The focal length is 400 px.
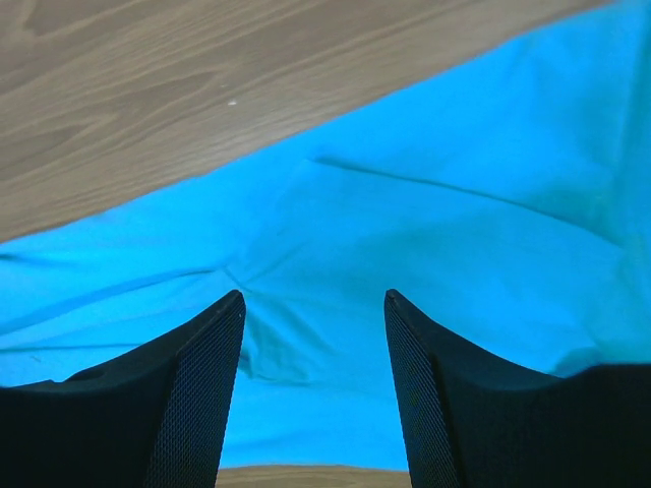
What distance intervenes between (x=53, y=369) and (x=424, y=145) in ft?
1.113

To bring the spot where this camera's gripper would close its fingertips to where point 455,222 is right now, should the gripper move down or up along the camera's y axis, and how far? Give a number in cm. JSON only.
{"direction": "up", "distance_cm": 3.3}

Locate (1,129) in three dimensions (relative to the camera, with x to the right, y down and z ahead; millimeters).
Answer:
(-236, -84, 285)

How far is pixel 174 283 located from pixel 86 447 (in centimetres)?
22.9

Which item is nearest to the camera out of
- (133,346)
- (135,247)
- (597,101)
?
(597,101)

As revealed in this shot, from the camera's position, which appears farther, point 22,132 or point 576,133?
point 22,132

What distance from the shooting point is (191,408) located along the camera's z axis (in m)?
0.093

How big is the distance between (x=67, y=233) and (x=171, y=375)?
264 mm

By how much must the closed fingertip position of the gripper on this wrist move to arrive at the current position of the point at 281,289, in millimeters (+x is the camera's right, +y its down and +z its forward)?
(-23, 7, 102)

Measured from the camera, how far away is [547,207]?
20.2 centimetres

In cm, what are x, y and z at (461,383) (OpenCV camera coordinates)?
(2.2, 2.3, 6.6)

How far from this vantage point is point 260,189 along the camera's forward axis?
9.49 inches

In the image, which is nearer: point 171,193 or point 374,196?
point 374,196

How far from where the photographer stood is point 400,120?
21.1cm

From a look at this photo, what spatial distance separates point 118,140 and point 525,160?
0.247 m

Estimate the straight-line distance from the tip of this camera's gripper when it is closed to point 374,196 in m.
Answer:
0.093

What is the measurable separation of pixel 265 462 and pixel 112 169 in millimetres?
234

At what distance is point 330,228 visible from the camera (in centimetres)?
23.4

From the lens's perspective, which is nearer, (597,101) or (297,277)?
(597,101)

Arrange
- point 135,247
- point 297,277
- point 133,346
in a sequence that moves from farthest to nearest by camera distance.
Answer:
point 133,346, point 135,247, point 297,277

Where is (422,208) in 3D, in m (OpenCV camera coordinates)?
(0.051, -0.020, 0.218)

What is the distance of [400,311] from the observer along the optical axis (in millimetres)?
119

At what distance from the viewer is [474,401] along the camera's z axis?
2.24 inches

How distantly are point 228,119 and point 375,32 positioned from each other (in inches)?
3.81

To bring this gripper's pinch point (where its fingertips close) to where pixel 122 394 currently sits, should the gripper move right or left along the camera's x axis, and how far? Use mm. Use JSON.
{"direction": "left", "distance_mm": 27}

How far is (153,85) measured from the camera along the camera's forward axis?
0.806ft

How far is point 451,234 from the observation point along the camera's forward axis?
0.713 ft
